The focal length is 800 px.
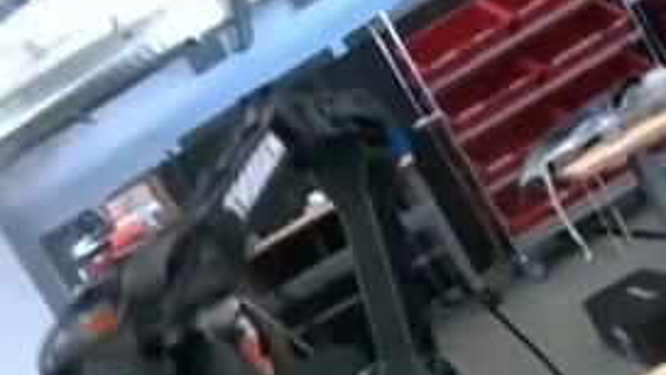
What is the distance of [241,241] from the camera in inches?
21.71

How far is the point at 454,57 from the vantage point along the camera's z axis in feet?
14.202

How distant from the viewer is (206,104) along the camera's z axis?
4.542 m

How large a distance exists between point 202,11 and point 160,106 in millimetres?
595

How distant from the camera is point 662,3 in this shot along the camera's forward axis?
4327mm

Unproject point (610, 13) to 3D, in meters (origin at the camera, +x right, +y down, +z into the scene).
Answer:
(1.382, -0.862, 4.326)

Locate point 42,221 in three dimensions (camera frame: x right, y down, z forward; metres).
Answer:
(-1.711, 0.197, 4.498)

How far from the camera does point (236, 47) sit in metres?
4.576

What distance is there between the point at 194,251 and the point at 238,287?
39mm

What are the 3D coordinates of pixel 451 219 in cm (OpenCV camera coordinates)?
(60.6, 17.9, 428.9)

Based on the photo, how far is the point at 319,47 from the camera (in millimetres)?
4554

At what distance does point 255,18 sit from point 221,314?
423.6 cm

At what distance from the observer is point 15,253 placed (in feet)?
14.649

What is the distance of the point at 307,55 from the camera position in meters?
4.556

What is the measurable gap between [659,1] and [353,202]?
4.068 metres

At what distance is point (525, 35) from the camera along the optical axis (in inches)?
169.12
